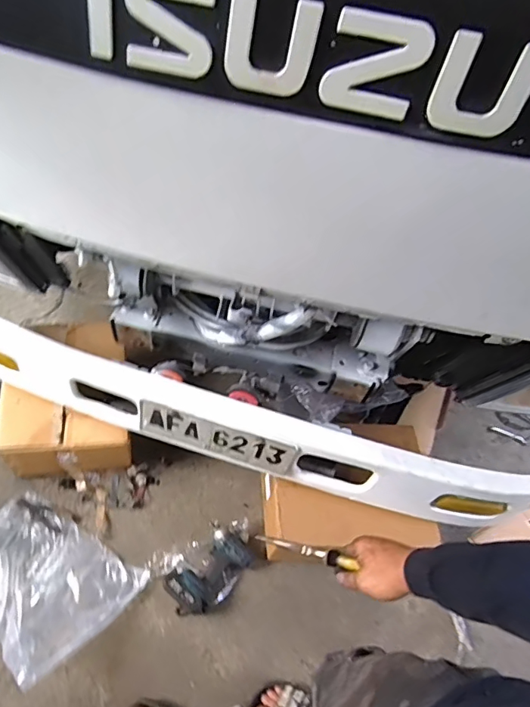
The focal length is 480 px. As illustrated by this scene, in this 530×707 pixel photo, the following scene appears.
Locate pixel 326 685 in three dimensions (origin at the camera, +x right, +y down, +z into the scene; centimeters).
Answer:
(9.6, 52.1, 71.8)

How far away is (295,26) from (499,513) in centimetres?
110.8

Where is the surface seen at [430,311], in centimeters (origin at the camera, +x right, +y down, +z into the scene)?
(25.6, -6.2, 80.5)

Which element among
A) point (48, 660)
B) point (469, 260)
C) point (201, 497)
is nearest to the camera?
point (469, 260)

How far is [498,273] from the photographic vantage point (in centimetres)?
73.9

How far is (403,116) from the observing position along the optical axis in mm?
551

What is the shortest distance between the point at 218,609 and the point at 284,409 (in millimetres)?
648

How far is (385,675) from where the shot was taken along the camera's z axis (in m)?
0.543

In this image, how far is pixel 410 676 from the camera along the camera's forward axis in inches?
20.28

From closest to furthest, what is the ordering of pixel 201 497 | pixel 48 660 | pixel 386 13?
1. pixel 386 13
2. pixel 48 660
3. pixel 201 497

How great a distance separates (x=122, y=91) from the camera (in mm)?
593

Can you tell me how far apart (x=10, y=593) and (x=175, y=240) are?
3.309 ft

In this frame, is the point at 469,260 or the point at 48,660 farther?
the point at 48,660

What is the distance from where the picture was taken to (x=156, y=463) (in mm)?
1397

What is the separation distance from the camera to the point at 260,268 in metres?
0.790

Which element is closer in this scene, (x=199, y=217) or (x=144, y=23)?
(x=144, y=23)

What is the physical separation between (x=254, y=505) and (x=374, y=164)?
102.2 centimetres

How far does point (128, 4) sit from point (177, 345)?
729 mm

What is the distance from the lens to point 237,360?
1.122 meters

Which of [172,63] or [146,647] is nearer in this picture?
[172,63]

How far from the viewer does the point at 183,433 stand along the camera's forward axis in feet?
3.777

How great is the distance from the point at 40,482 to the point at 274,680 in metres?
0.835

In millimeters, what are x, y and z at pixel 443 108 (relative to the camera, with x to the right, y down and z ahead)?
(178, -247, 545)
